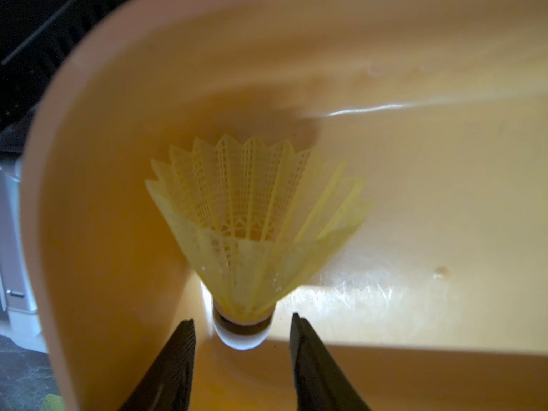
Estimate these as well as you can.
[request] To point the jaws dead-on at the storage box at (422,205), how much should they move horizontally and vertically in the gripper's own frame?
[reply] It's 71 millimetres right and 42 millimetres up.
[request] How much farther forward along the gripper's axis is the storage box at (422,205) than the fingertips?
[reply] Approximately 21 millimetres.
